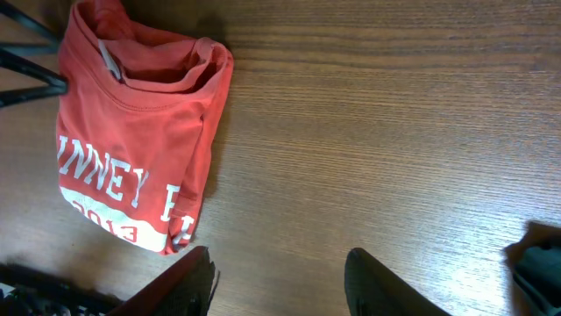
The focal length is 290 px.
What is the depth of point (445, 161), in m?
0.22
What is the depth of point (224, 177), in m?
0.29
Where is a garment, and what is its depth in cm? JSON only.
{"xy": [137, 122], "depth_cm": 24.8}
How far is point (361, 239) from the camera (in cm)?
25.8
